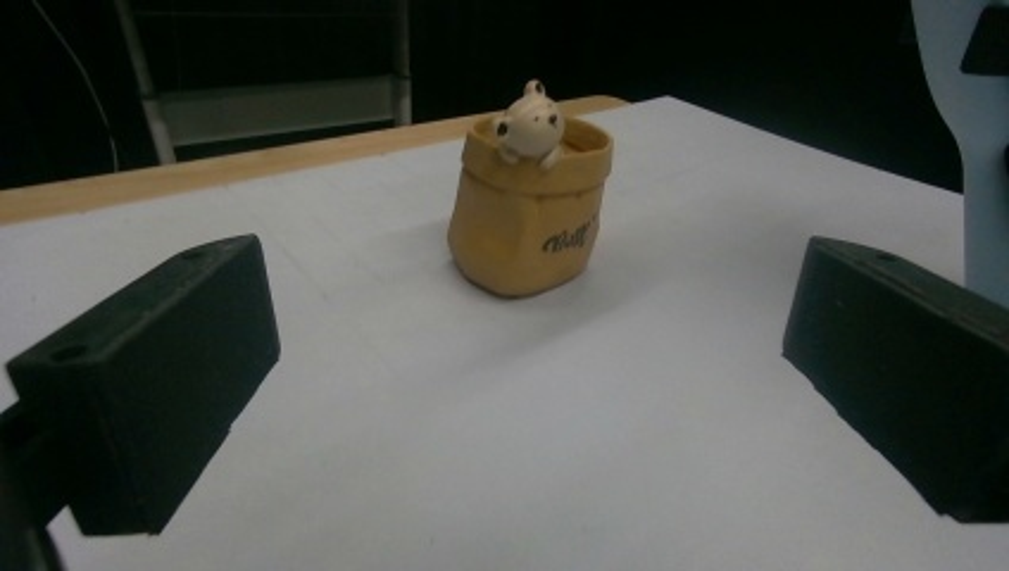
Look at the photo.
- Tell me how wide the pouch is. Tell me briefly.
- My estimate is 7.5 cm.
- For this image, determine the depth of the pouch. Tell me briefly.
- Roughly 24.5 cm.
